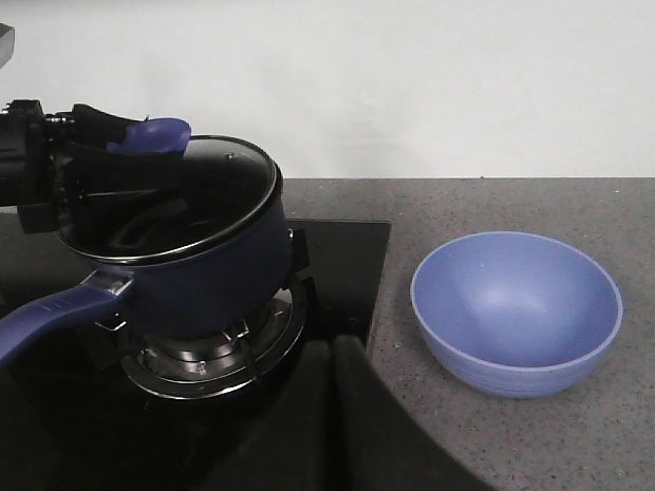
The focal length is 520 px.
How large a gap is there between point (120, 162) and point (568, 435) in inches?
14.44

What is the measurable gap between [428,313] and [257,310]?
13.8 centimetres

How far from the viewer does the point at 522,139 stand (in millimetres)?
608

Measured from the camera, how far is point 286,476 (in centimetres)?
6.6

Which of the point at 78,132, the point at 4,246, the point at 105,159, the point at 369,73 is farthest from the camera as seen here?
the point at 4,246

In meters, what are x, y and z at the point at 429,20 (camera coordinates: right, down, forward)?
(0.106, -0.235, 0.538)

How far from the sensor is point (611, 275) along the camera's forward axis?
0.485m

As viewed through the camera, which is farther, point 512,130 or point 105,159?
point 512,130

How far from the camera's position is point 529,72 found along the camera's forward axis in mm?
555

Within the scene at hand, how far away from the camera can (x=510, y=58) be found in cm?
54.9

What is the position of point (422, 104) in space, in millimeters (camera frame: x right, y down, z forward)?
(110, -165, 600)

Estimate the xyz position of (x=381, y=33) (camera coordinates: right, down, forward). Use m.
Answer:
(0.059, -0.228, 0.555)

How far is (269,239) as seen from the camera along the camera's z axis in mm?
399

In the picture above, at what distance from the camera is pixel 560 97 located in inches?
22.34

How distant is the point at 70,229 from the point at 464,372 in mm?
295

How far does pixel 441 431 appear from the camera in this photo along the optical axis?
38.6 cm

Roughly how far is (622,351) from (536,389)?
4.74 inches

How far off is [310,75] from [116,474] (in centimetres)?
44.3

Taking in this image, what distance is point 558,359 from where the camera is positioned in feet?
1.320

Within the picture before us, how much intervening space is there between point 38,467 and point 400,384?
28.7cm

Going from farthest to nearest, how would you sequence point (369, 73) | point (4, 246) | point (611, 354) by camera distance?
point (4, 246) → point (369, 73) → point (611, 354)

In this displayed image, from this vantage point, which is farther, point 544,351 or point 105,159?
point 544,351

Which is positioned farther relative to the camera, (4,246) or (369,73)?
(4,246)
